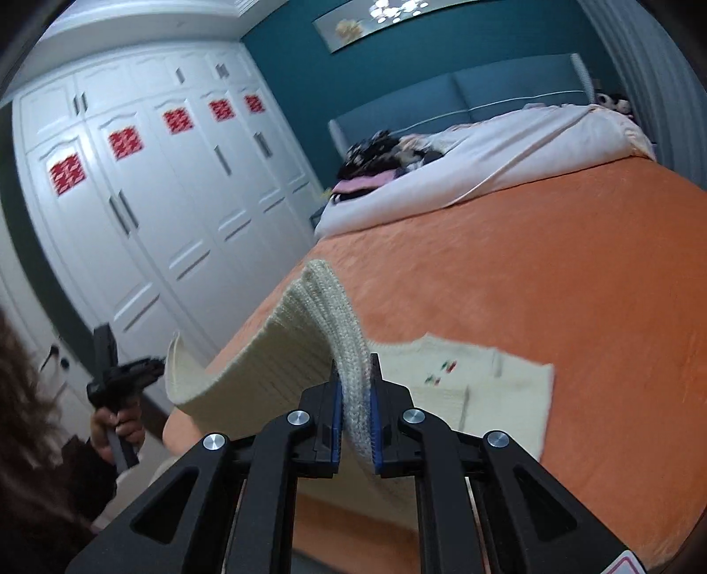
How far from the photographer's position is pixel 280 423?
80 mm

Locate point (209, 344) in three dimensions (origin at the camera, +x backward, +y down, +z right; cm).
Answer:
(-128.1, 25.4, -77.5)

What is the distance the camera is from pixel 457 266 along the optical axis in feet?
2.026

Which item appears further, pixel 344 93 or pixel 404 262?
pixel 344 93

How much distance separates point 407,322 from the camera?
535mm

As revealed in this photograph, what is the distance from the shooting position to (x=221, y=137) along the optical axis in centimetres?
143.1

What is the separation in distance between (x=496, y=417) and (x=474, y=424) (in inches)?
1.06

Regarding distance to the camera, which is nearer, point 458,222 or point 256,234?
point 458,222

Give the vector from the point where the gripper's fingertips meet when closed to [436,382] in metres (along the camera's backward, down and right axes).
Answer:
(-0.226, 0.083, 0.112)

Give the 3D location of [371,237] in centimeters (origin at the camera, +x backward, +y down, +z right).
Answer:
(-102.4, -22.4, 6.1)

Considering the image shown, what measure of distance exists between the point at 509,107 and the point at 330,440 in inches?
77.19

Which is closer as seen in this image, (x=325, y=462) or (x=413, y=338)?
(x=325, y=462)

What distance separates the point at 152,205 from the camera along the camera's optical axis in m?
1.055

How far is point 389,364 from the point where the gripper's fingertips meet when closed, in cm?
30.9

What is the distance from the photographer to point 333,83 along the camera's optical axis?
1632 mm

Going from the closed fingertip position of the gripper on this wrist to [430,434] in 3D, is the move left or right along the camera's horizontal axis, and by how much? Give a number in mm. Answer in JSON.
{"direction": "right", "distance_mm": 22}

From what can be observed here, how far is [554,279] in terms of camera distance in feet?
1.391

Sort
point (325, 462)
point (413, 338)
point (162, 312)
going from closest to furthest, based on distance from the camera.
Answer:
point (325, 462)
point (413, 338)
point (162, 312)

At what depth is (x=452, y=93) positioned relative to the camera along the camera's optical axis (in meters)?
1.353

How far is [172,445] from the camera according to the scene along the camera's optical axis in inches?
19.02

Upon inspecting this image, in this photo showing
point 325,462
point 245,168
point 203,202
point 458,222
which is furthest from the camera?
point 245,168

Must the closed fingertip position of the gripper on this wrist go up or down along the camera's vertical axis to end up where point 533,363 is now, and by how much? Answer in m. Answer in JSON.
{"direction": "down", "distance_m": 0.055}

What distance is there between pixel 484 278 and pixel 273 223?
1600mm

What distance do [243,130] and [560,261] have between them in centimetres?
203.9

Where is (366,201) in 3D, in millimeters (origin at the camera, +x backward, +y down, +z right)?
(-1093, -399, 47)

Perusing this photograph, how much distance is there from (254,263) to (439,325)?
4.633 feet

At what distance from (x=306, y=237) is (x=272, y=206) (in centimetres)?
38.9
